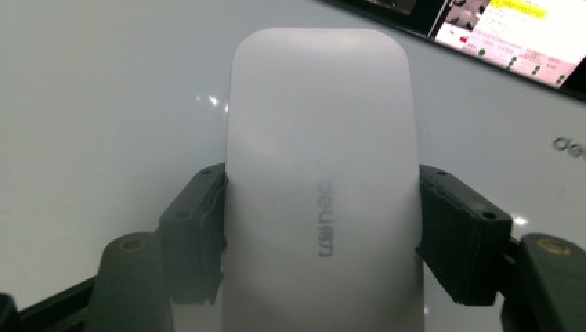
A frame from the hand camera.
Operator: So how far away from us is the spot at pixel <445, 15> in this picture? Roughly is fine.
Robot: 136 cm from the camera.
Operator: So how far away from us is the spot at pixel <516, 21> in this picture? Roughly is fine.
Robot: 126 cm from the camera.
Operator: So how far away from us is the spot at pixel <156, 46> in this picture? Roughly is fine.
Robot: 16 cm from the camera.
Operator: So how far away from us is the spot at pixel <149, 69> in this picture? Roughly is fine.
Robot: 16 cm from the camera.
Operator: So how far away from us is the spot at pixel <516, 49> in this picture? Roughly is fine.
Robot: 130 cm from the camera.
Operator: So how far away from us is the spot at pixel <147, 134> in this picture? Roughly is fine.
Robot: 16 cm from the camera.
